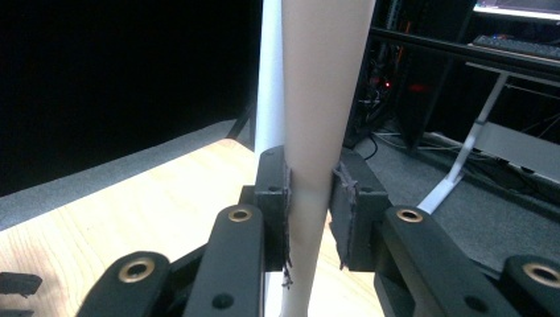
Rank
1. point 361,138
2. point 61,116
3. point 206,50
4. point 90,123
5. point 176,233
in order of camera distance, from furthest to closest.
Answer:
1. point 361,138
2. point 206,50
3. point 90,123
4. point 61,116
5. point 176,233

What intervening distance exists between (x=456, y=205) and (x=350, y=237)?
160.9 centimetres

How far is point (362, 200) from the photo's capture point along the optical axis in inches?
2.90

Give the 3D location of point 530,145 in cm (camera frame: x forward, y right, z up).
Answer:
(125.5, 110.5, 5.4)

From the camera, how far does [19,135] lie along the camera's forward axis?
108.9 cm

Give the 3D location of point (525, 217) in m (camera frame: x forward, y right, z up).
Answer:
(1.378, 1.187, -0.286)

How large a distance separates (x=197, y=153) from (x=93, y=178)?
1031mm

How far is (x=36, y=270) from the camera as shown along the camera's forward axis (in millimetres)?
381

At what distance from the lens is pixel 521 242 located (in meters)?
1.248

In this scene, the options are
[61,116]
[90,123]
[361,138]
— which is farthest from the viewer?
[361,138]

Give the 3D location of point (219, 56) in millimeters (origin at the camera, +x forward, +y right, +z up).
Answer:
(1541, -320, 549)

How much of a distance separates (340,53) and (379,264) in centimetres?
5.4

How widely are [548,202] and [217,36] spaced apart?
1.920 m

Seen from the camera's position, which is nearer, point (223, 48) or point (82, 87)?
point (82, 87)

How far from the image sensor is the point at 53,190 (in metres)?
1.278

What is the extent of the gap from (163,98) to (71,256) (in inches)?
45.20

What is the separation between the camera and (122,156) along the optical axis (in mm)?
1398

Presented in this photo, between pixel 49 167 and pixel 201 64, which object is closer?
pixel 49 167

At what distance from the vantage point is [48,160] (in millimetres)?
1194

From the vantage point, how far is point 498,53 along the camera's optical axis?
2.579 ft

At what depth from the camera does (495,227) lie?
1.308m

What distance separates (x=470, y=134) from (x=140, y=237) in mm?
1501

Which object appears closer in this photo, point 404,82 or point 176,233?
point 176,233
